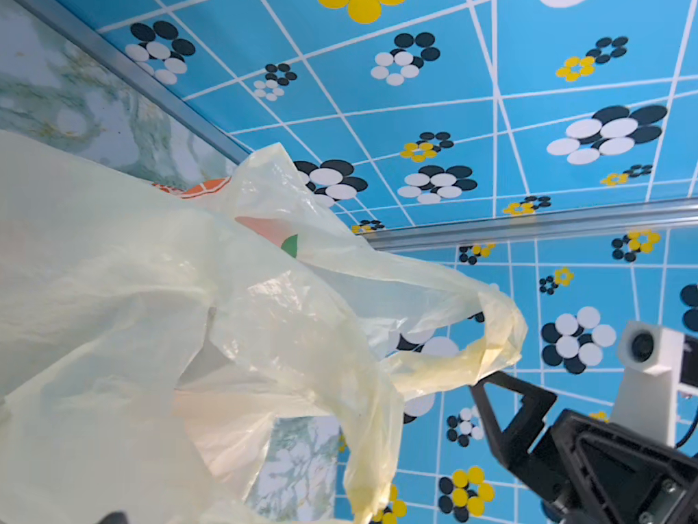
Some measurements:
<question>How far away does the surface at 224,231 sit from the point where this was shot?
a. 124 millimeters
b. 193 millimeters
c. 298 millimeters</question>
<answer>b</answer>
<question>If I'm looking through this camera, how far away is the surface at 499,322?
a. 254 millimeters
b. 1185 millimeters
c. 118 millimeters
d. 549 millimeters</question>
<answer>a</answer>
<question>what is distance of the surface at 638,429 to the camera
a. 319 millimeters
b. 160 millimeters
c. 80 millimeters</question>
<answer>a</answer>
<question>The surface at 475,110 vs the surface at 89,128: is the first one farther from the camera?
a. No
b. Yes</question>
<answer>b</answer>
<question>How far off is the surface at 375,55 from whoever took this picture?
a. 290 millimeters
b. 504 millimeters</question>
<answer>b</answer>
<question>Please determine how far apart the surface at 224,231 and the surface at 499,322 are.
a. 329 millimeters
b. 700 millimeters
c. 155 millimeters</question>
<answer>c</answer>
